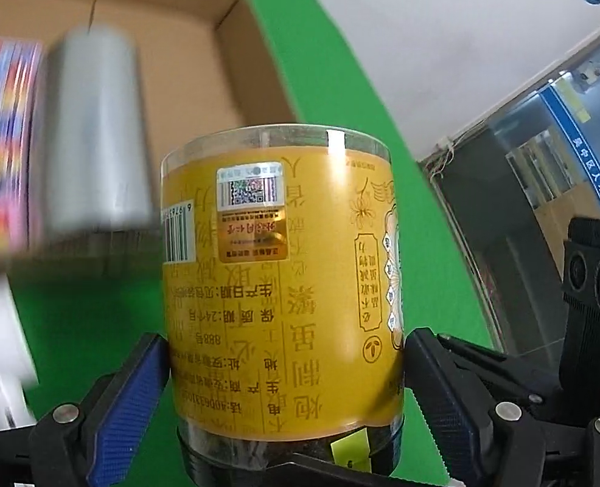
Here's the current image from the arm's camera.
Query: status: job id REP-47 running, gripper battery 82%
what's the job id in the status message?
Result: it's REP-47
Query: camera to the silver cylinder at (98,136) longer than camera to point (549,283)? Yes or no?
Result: No
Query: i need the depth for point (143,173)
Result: Point (143,173) sits about 0.212 m away.
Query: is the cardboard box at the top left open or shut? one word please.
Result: open
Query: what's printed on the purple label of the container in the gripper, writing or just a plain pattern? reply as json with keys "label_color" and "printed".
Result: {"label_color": "yellow, not purple", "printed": "writing"}
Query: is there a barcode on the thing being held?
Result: yes, there is
